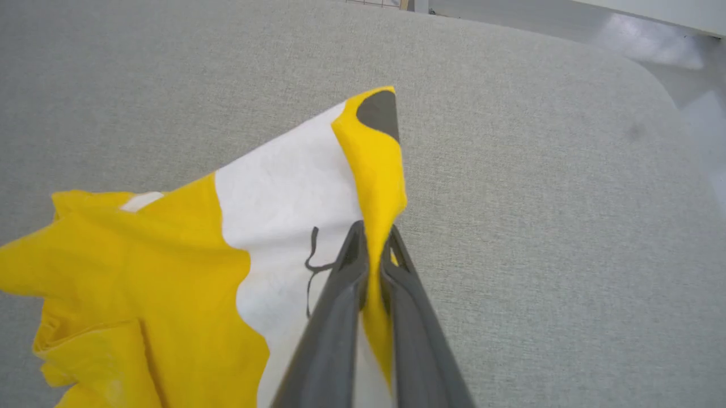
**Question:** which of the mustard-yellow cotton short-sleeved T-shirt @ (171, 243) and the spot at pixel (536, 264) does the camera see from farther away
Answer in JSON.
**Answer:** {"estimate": "spot at pixel (536, 264)"}

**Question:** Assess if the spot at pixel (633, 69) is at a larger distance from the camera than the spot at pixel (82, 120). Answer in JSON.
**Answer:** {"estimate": true}

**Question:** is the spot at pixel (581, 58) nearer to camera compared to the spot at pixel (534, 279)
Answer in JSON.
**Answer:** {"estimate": false}

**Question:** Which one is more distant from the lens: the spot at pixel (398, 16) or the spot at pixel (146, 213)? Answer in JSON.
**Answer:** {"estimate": "spot at pixel (398, 16)"}

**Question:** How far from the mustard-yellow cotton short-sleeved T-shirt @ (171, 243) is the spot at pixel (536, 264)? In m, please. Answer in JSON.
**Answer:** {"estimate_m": 0.23}

